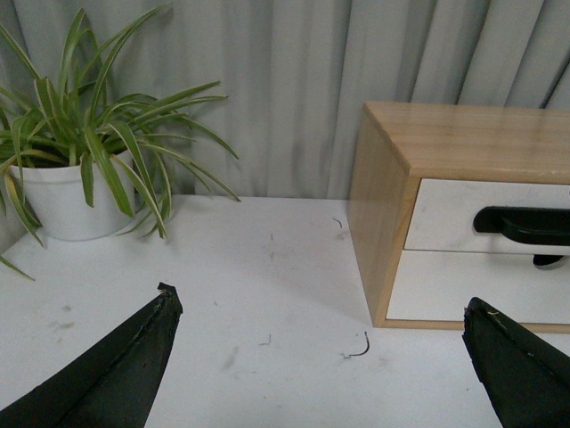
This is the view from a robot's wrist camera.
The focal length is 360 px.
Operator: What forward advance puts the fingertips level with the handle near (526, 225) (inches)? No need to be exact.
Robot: 8 inches along the approach axis.
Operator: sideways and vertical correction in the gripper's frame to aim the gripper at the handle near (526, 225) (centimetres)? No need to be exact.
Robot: The gripper should go 21 centimetres right and 10 centimetres down.
